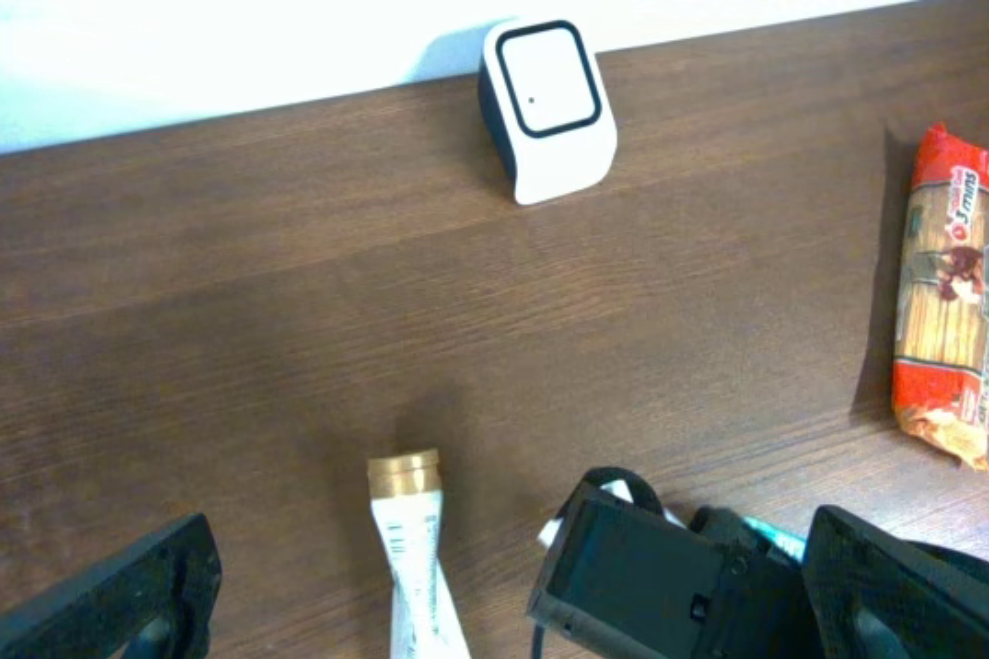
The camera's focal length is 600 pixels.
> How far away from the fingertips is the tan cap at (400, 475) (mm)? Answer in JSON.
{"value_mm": 307}
